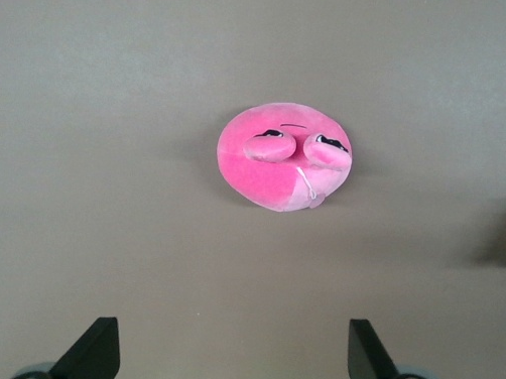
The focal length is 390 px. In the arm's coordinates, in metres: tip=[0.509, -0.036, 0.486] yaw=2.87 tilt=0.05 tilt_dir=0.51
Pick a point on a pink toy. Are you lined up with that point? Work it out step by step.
Pink toy: pixel (283, 152)
Spot straight below the gripper: (261, 207)
Gap right in the image ≈ 0.030 m
Gap up in the image ≈ 0.077 m
Image right, in the arm's axes = (cos(yaw), sin(yaw)) = (cos(2.87), sin(2.87)) = (-0.963, 0.268)
Image up, in the arm's axes = (-sin(yaw), cos(yaw)) = (-0.268, -0.963)
Move = gap right × image right + gap up × image up = 0.030 × (-0.963, 0.268) + 0.077 × (-0.268, -0.963) = (-0.050, -0.066) m
Target = tip + move = (0.509, -0.036) + (-0.050, -0.066) = (0.459, -0.102) m
Length of the move = √((-0.050)² + (-0.066)²) = 0.083 m
Lined up (within 0.02 m)? 0.083 ≥ 0.02, so no
